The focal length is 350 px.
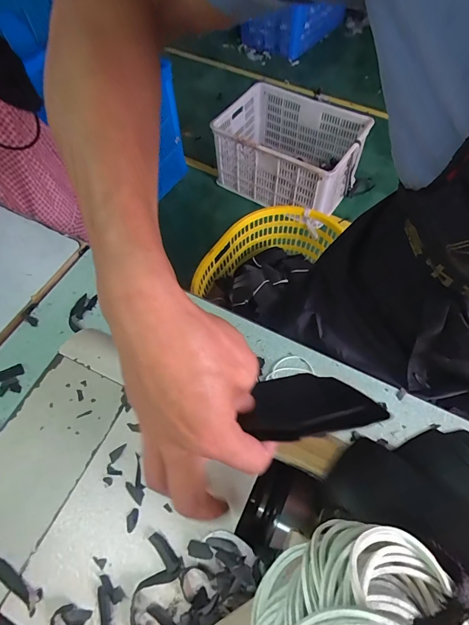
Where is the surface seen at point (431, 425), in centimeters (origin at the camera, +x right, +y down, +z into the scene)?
(24.2, 13.9, 42.7)

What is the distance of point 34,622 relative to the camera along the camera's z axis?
0.244 m

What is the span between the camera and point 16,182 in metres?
0.671

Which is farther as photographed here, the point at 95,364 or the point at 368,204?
the point at 368,204

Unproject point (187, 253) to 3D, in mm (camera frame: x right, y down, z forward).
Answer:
(-205, -257, 1523)

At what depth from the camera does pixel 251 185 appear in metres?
1.593

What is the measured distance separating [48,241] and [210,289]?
67.3 centimetres

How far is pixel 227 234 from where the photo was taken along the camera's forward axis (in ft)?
3.835

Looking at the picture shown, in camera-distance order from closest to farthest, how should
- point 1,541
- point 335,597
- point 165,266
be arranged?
point 335,597 → point 165,266 → point 1,541

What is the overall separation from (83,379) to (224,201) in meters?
1.390

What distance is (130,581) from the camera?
253 millimetres

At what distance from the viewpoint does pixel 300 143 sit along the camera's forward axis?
1.636 metres

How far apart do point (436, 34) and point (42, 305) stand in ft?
1.780

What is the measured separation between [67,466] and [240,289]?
86.3 cm

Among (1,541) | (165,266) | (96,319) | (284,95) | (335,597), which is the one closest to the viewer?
(335,597)

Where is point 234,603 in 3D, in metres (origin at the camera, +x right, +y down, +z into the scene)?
(0.000, 0.202, 0.242)

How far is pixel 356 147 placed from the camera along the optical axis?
1.306 m

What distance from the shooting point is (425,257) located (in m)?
0.385

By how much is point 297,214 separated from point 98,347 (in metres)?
1.047

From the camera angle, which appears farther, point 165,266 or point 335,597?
point 165,266

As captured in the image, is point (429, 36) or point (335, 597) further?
point (429, 36)

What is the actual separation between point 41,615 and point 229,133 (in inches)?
62.58

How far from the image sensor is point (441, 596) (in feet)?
0.360
